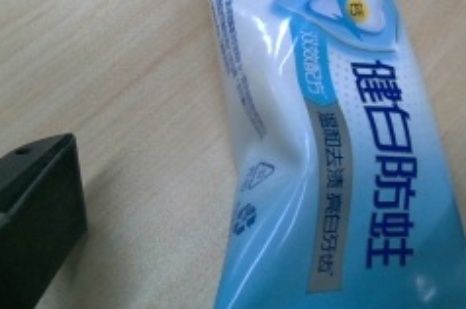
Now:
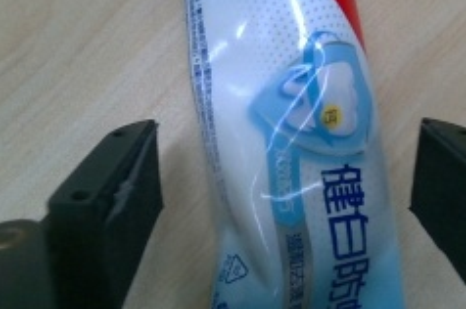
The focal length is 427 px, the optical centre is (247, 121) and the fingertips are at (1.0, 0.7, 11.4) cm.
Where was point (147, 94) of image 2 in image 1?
[166, 39]
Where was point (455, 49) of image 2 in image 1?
out of view
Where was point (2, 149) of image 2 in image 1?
[11, 91]
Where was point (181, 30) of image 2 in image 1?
out of view
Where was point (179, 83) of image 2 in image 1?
[198, 30]
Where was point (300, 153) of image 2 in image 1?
[328, 39]
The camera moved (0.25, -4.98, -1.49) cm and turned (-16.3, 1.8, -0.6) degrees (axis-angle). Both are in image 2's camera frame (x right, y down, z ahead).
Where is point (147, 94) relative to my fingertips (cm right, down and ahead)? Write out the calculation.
In image 1: (166, 39)
Lens distortion: small
With the camera's turn undone = (166, 39) rotated by (16.3, -1.8, 0.6) degrees = (144, -100)
Shift in y = -100 - 94 = -194 px
Pixels from centre = -100 - 121 = -221 px
Depth = (focal length × move down - pixels from centre × move ahead) / shift = (427 × (-4.98) - (-221) × (-1.49)) / (-194) = (-2126.46 - 329.29) / (-194) = -2455.75 / (-194) = 12.7 cm
Right of the camera = (x - centre x) × depth / focal length = (147 - 247) × 12.7 / 427 = -3.0 cm
Down from the camera = (y - centre y) × depth / focal length = (94 - 121) × 12.7 / 427 = -0.8 cm
From the fingertips = (right, down, depth) - fingertips = (-3.0, -0.8, 12.7) - (1.0, 0.7, 11.4) = (-4.0, -1.5, 1.3) cm
Between the fingers? no
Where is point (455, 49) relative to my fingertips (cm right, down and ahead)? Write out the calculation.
In image 1: out of view, so can't triangulate
Depth ≈ 13.4 cm
Right of the camera = (x - centre x) × depth / focal length = (455 - 247) × 13.4 / 427 = 6.5 cm
Down from the camera = (y - centre y) × depth / focal length = (49 - 121) × 13.4 / 427 = -2.3 cm
From the fingertips = (right, down, depth) - fingertips = (6.5, -2.3, 13.4) - (1.0, 0.7, 11.4) = (5.5, -3.0, 2.0) cm
Between the fingers? no
